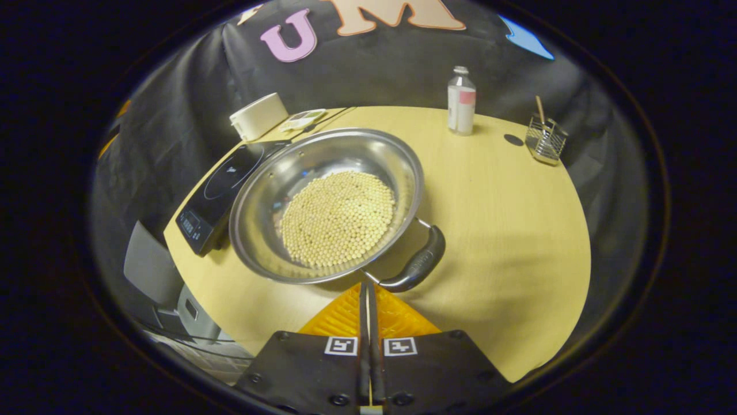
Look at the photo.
Relative to the camera, the bottle at (461, 101) sits at a depth of 28 cm.
The table at (506, 230) has a depth from the camera of 21 cm.
Judging by eye, the pot at (331, 202) is 28 cm from the camera.
The estimated depth of the induction cooktop at (221, 190) from the camera is 31 cm.
Measured from the camera, the spot at pixel (303, 162) is 30 cm away.
In this image, the depth of the spot at pixel (255, 297) is roughly 21 cm.
The estimated depth of the spot at pixel (335, 302) from the camera is 11 cm.
The camera sees the spot at pixel (479, 174) at a depth of 28 cm.
